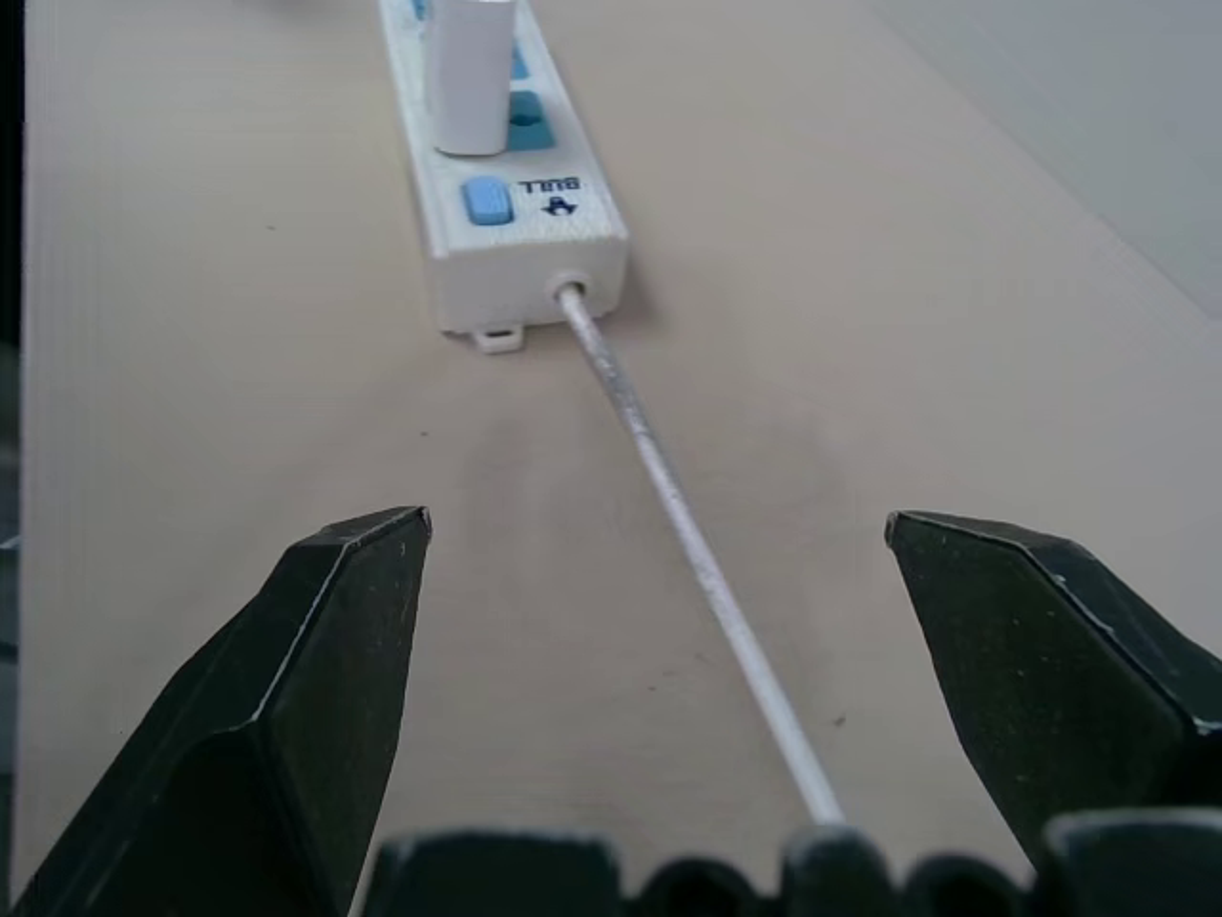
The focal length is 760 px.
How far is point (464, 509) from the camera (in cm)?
20.4
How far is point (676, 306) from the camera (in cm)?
26.4
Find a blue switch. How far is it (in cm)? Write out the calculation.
Pixel: (487, 203)
Edges: (464, 207), (511, 195)
Size in pixels = sqrt((511 - 464)**2 + (207 - 195)**2) = 49 px
Physical size ~ 1.4 cm
Distance from the camera = focal length * physical size / size in pixels = 760 * 1.4 / 49 = 21.7 cm
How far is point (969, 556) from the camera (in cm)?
8.4
